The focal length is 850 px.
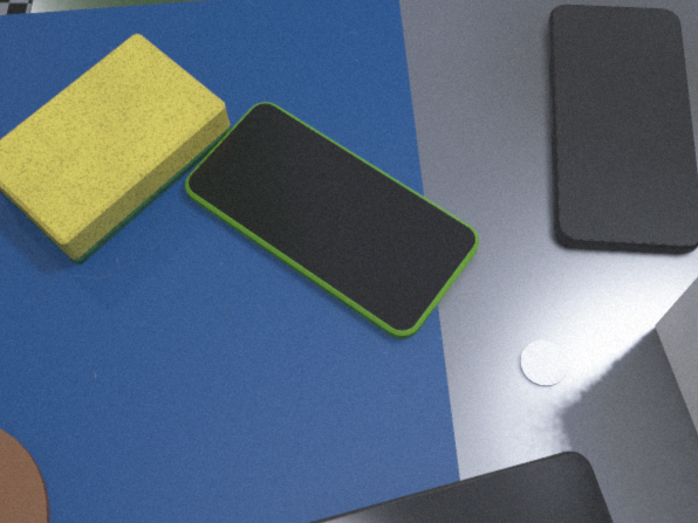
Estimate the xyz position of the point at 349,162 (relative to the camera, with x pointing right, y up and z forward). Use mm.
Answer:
(0, 53, 457)

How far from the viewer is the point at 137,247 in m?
0.45

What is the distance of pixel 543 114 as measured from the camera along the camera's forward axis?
1.565 feet

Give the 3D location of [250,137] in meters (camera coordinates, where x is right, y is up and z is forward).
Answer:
(-0.054, 0.068, 0.464)

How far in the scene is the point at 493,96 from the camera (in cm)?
48.2

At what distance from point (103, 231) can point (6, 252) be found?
0.06m

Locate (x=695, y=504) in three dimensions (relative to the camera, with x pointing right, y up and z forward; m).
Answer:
(0.157, -0.111, 0.389)

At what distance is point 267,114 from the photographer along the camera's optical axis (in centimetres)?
47.0

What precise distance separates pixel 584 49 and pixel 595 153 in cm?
6.9

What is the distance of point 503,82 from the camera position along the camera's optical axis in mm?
486

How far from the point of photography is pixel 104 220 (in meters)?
0.43

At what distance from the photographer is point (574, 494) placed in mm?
384

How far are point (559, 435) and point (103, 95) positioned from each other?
0.29 m

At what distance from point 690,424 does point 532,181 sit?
5.75 inches

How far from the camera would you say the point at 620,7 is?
496mm

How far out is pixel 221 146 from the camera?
0.46 meters
